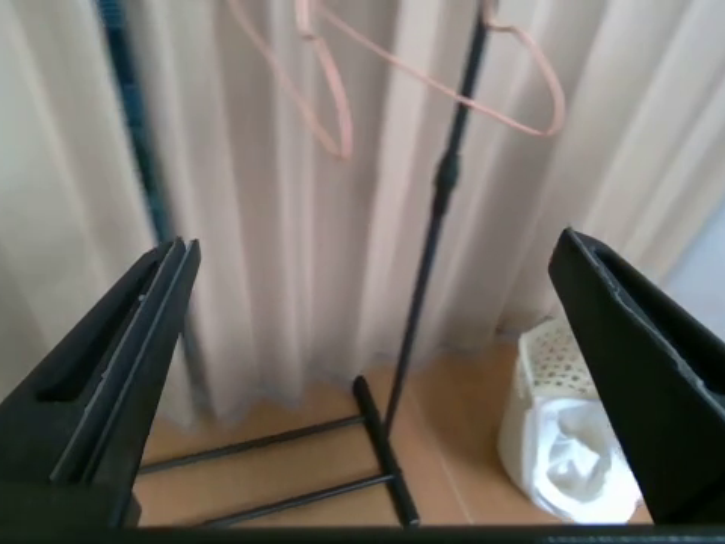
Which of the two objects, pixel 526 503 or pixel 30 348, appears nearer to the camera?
pixel 30 348

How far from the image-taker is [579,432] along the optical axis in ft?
3.281

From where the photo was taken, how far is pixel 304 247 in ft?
3.383

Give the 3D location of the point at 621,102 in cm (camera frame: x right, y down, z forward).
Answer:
(50.6, -33.4, 98.9)

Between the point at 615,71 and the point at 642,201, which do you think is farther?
the point at 642,201

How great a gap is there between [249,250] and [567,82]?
67.4 centimetres

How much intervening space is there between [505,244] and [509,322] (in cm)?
40.0

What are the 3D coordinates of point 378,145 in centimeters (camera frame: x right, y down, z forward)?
(2.6, -22.2, 87.0)

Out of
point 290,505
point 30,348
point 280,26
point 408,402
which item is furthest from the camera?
point 408,402

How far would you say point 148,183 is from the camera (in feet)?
2.593

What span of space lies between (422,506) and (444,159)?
0.864 m

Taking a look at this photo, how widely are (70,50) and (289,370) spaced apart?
837 millimetres

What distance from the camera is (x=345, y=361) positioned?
1327 mm

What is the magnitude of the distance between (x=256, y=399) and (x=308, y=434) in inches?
7.04

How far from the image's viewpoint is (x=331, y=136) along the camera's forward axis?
881 mm

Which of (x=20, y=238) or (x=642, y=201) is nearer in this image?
(x=20, y=238)

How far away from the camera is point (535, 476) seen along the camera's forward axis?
933 mm

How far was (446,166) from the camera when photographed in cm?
68.7

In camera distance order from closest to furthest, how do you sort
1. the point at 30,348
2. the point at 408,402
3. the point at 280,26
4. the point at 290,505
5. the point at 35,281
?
the point at 280,26 → the point at 35,281 → the point at 30,348 → the point at 290,505 → the point at 408,402

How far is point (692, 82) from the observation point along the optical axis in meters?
1.010

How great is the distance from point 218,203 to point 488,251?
0.674m

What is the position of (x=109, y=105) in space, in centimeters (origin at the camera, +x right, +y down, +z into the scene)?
(-35.0, -23.1, 66.2)

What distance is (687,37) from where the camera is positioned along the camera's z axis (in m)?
0.923
